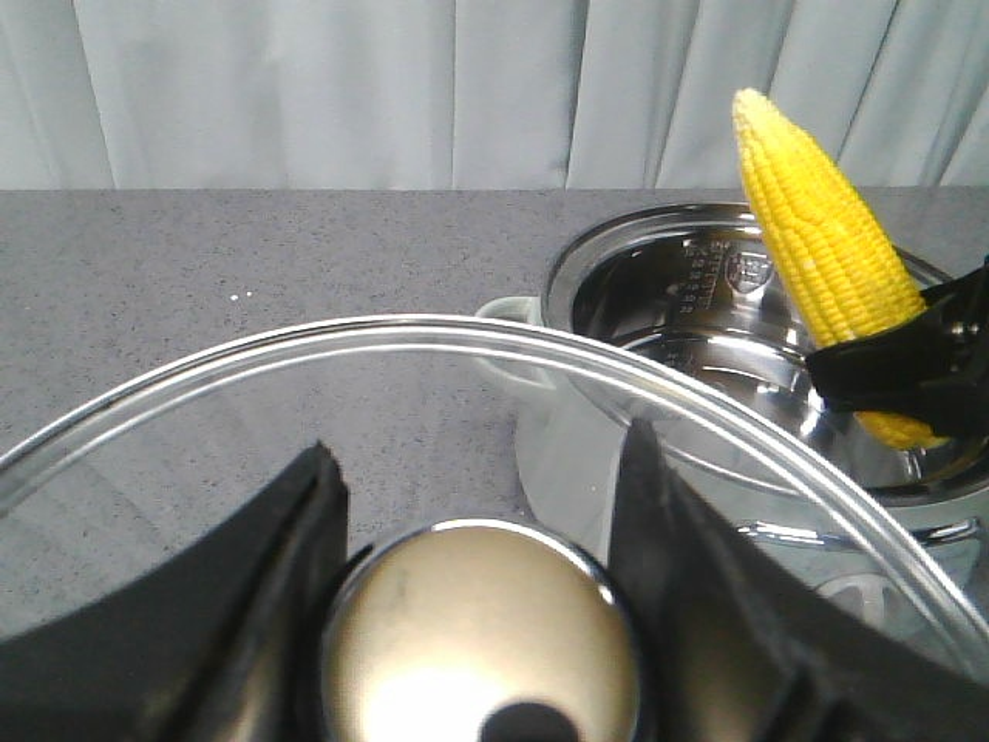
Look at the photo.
Tell me the distance from the camera to the corn. Measure in centimetres.
Answer: 32.8
